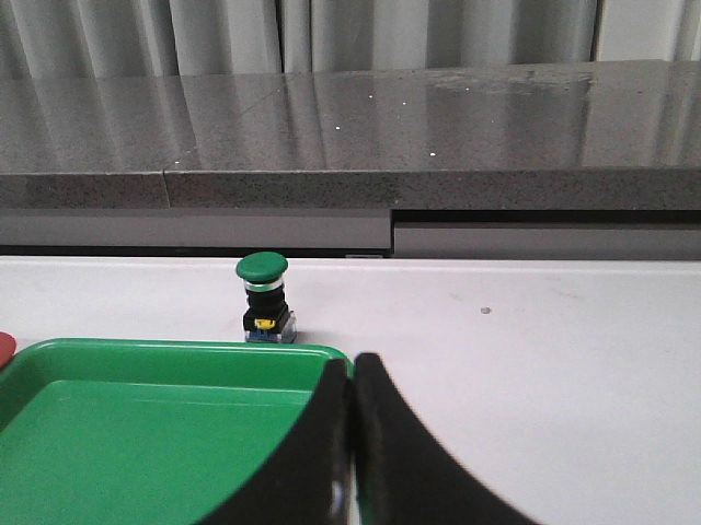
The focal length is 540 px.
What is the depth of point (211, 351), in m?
0.390
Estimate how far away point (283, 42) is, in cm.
117.2
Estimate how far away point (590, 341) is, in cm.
42.1
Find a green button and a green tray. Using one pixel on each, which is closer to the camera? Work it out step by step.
Green button: at (261, 267), depth ≈ 39.4 cm
Green tray: at (123, 431), depth ≈ 35.6 cm
Depths: 35.6 < 39.4
Answer: green tray
